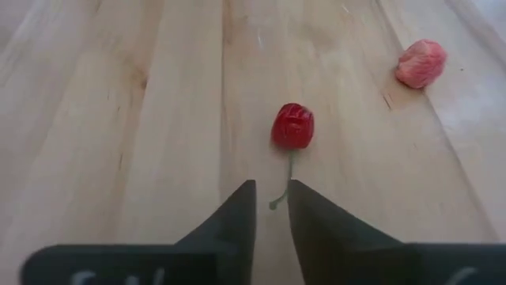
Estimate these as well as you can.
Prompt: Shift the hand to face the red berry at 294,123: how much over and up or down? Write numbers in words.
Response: Right one centimetre; up two centimetres

